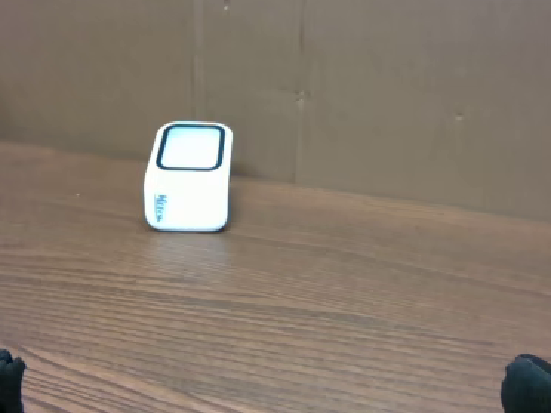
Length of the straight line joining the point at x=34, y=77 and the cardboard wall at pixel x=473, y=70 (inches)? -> 24.6
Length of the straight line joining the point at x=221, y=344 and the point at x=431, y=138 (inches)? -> 14.5
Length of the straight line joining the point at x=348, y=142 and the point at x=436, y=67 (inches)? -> 5.4
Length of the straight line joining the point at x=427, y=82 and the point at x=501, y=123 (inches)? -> 3.9
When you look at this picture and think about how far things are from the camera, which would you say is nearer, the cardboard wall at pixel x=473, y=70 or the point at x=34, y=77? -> cardboard wall at pixel x=473, y=70
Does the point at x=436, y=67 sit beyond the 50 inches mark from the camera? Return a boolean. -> False
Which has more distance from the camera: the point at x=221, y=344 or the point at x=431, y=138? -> point at x=431, y=138
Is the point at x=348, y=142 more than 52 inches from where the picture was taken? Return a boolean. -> False
